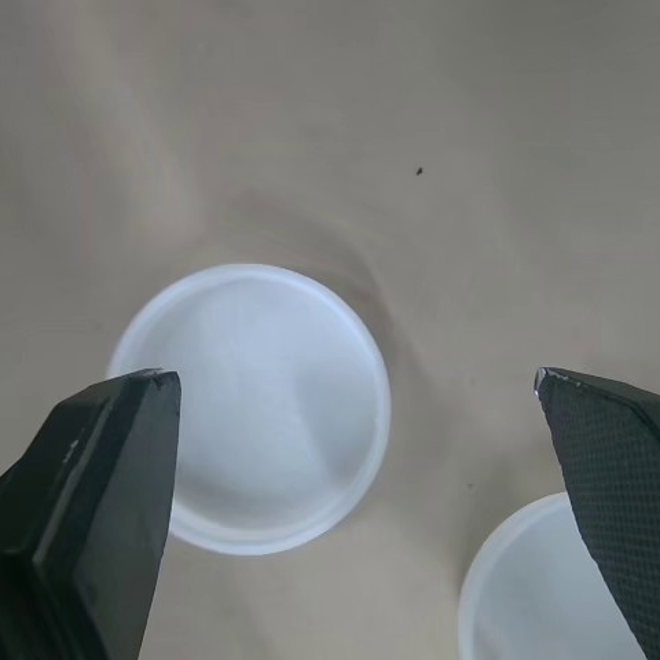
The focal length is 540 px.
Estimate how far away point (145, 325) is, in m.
0.137
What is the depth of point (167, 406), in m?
0.088
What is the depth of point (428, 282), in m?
0.147
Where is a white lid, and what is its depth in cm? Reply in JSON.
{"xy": [259, 404], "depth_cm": 13.7}
